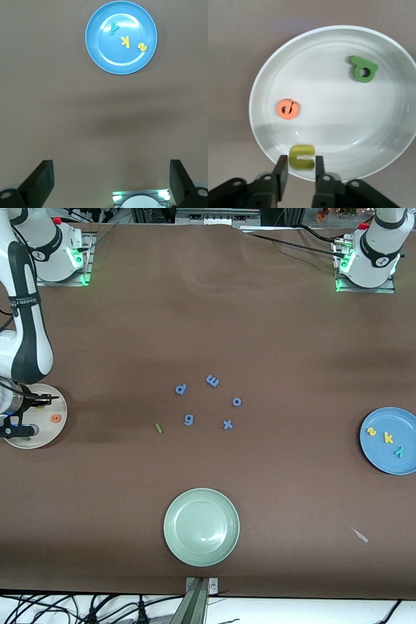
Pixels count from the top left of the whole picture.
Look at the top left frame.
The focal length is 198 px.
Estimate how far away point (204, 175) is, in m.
0.655
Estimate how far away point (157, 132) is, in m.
0.623
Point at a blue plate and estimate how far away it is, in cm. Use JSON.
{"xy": [97, 51], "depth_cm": 56.3}
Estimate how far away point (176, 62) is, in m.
0.576
